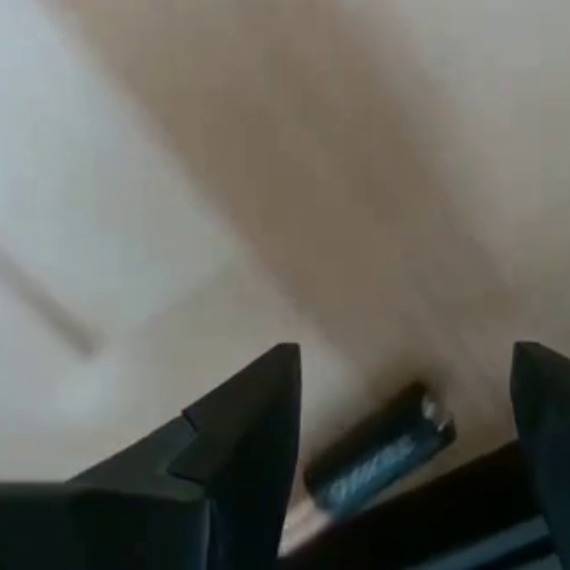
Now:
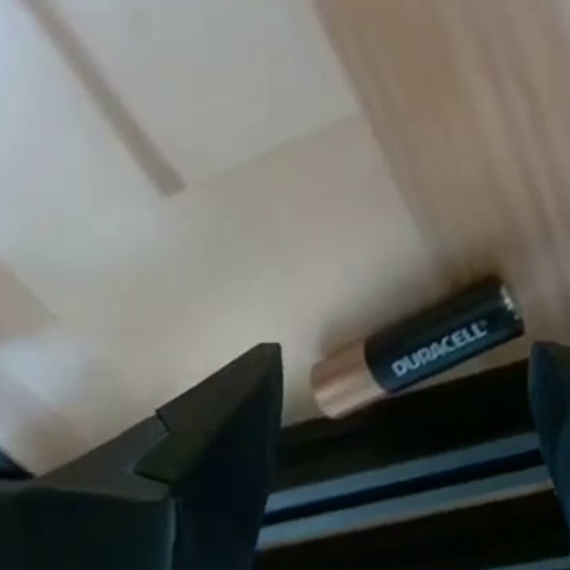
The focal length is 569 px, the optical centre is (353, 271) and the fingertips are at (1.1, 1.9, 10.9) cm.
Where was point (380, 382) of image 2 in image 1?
[324, 509]
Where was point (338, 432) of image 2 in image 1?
out of view
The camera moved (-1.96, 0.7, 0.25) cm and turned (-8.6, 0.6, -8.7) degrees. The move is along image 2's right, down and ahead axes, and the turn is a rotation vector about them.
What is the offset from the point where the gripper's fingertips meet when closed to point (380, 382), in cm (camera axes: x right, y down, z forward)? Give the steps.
Match in image 1: (324, 509)
Lens distortion: small
Without the rotation = (324, 509) rotated by (8.6, -0.6, 8.7) degrees = (292, 407)
Parallax in x = 292 - 380 = -88 px
Pixels from centre = 292 - 353 = -61 px
Depth = (focal length × move right - pixels from centre × move ahead) / parallax = (569 × (-1.96) - (-61) × 0.25) / (-88) = (-1115.24 - (-15.25)) / (-88) = -1099.99 / (-88) = 12.5 cm
Right of the camera = (x - centre x) × depth / focal length = (380 - 353) × 12.5 / 569 = 0.6 cm
Down from the camera = (y - centre y) × depth / focal length = (382 - 271) × 12.5 / 569 = 2.4 cm
From the fingertips = (right, down, depth) - fingertips = (0.6, 2.4, 12.5) - (1.1, 1.9, 10.9) = (-0.5, 0.5, 1.6) cm
If I closed now, would that point be between the fingertips? maybe
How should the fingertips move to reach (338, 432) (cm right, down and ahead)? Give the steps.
Match in image 1: out of view, so can't triangulate
Depth ≈ 15.2 cm
Right of the camera = (x - centre x) × depth / focal length = (338 - 353) × 15.2 / 569 = -0.4 cm
Down from the camera = (y - centre y) × depth / focal length = (432 - 271) × 15.2 / 569 = 4.3 cm
From the fingertips = (right, down, depth) - fingertips = (-0.4, 4.3, 15.2) - (1.1, 1.9, 10.9) = (-1.5, 2.4, 4.3) cm
If I closed now, would that point be between the fingertips? no
